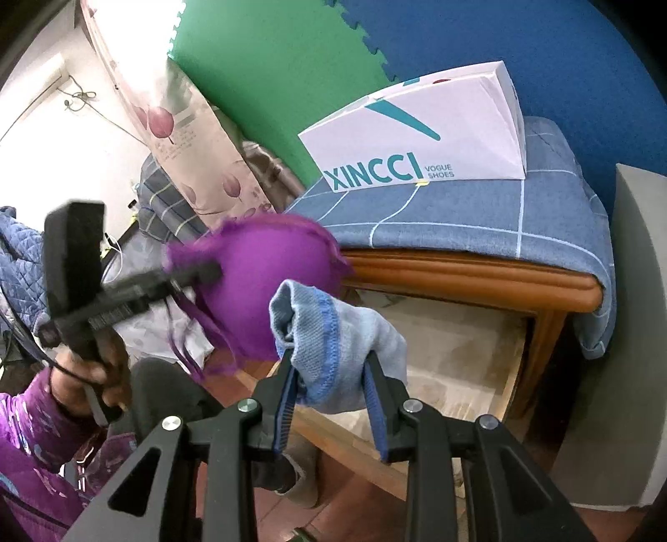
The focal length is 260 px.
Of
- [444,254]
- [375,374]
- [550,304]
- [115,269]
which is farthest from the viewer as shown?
[115,269]

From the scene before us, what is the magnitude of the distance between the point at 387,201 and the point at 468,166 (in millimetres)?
106

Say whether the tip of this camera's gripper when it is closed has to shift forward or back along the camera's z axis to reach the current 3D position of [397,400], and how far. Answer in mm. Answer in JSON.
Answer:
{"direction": "back", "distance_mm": 48}

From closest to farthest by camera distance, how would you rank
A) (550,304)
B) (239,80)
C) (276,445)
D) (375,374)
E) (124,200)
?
1. (276,445)
2. (375,374)
3. (550,304)
4. (239,80)
5. (124,200)

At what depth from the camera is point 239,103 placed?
68.6 cm

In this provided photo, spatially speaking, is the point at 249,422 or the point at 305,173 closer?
the point at 249,422

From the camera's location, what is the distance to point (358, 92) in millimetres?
470

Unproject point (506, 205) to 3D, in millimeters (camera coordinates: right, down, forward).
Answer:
(155, -72, 176)

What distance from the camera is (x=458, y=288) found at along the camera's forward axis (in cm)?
18.1

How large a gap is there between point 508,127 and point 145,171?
1391 mm

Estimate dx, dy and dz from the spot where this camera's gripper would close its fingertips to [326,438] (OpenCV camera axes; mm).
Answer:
(-4, 119, 105)

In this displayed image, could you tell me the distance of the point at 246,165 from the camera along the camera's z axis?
73.7 centimetres

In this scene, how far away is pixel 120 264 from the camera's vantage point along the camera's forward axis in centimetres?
91.3

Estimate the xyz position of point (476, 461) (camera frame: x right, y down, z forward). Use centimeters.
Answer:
(4.5, 5.2, 5.5)

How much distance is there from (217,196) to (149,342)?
2.809ft

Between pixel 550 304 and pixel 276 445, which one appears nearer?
pixel 276 445

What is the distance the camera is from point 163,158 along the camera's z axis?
0.65 meters

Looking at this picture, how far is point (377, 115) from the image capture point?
0.769 ft

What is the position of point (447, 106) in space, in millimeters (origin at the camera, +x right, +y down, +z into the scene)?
(113, -173, 180)

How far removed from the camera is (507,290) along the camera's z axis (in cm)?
15.0

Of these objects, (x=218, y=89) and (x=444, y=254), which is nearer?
(x=444, y=254)

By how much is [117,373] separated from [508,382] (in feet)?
1.29

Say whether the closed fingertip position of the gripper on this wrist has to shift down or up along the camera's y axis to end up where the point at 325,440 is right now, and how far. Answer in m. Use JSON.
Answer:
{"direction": "down", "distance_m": 0.121}

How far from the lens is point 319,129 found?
298mm

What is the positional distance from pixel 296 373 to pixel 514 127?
0.26 meters

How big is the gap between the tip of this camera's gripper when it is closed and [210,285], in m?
0.12

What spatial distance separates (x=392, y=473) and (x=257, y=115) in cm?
96.7
